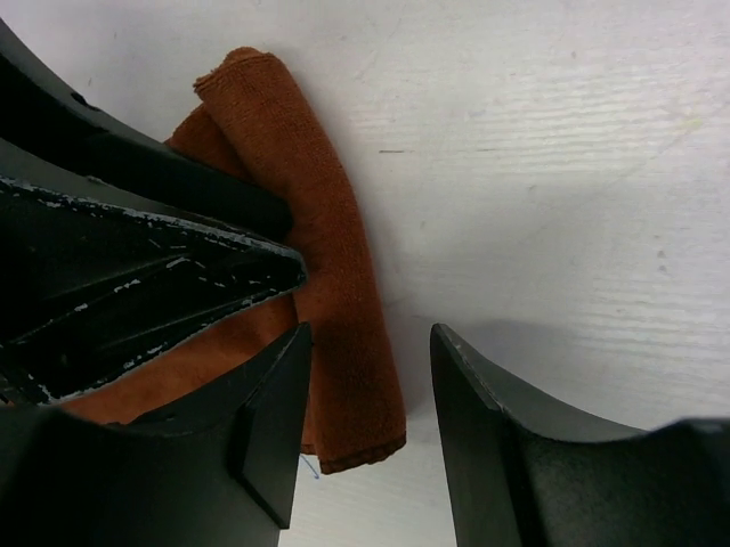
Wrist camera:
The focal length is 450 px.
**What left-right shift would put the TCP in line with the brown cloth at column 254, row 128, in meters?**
0.04 meters left

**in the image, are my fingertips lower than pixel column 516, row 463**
no

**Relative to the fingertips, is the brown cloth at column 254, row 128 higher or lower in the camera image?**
higher

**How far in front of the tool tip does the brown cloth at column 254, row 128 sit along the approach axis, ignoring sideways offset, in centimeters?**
6 centimeters

